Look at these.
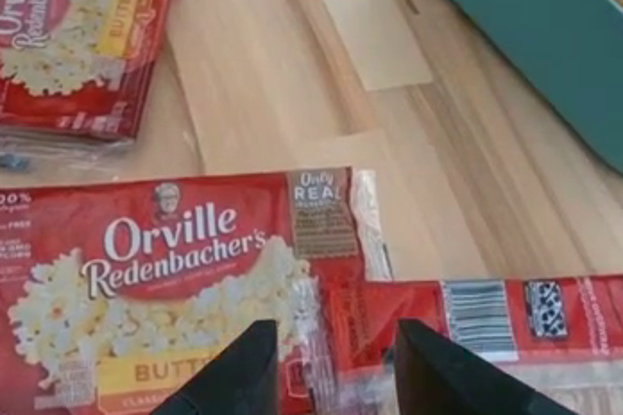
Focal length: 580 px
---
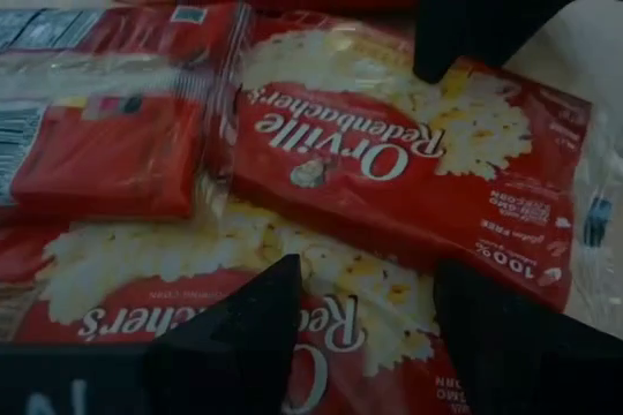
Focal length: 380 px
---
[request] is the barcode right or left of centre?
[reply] left
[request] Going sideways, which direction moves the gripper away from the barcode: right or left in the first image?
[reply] left
